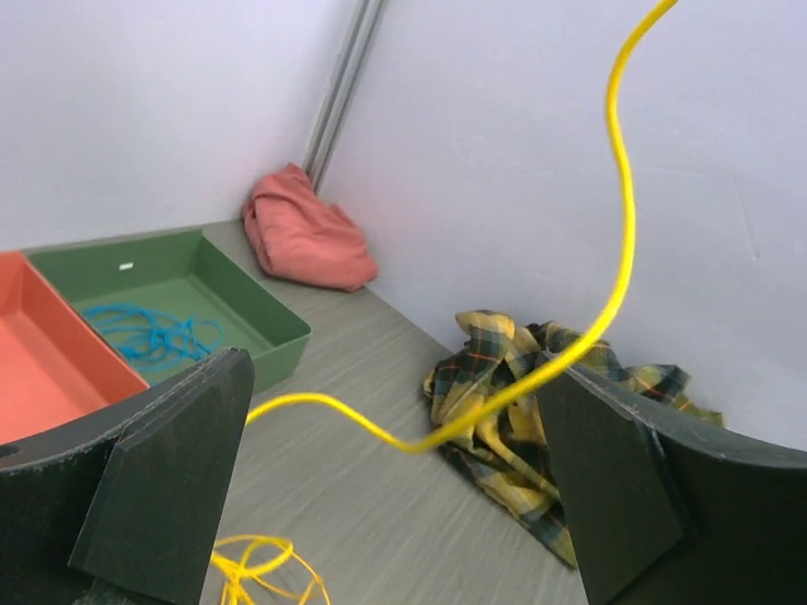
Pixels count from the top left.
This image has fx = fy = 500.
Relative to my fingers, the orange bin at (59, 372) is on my left.
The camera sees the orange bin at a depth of 0.42 meters.
